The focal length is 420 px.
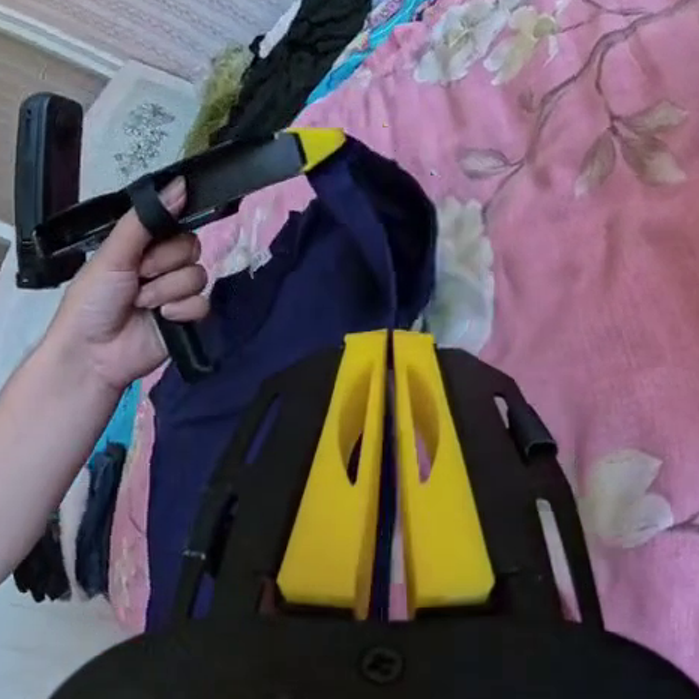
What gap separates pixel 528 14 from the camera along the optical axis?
0.817ft

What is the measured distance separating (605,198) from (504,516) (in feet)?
0.614

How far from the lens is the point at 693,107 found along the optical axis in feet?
0.478

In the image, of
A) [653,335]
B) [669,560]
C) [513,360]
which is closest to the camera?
[669,560]

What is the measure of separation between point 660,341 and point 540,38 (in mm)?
242

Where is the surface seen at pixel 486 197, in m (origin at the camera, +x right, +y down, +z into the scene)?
(0.089, -0.099, 0.253)

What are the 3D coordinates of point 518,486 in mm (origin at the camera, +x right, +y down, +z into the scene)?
(31, 26, 73)

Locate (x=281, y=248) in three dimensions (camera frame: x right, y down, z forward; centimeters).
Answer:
(-7.8, -11.3, 46.3)

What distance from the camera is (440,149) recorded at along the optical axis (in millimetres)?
304

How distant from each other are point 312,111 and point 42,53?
2.066m

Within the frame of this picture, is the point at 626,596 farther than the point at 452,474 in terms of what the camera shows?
Yes

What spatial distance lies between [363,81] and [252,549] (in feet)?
1.837

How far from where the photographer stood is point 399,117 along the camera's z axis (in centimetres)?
35.9

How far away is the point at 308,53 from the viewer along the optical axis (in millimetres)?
686

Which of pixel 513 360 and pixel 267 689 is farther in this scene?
pixel 513 360

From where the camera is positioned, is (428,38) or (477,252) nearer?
(477,252)

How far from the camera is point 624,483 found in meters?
0.141

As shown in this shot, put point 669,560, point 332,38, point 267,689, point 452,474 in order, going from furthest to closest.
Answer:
point 332,38 → point 669,560 → point 452,474 → point 267,689

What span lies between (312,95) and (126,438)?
0.848 meters

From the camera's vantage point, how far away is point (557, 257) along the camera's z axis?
200 millimetres

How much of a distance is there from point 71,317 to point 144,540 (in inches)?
20.44

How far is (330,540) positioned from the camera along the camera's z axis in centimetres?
6.8

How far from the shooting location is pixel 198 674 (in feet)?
0.144
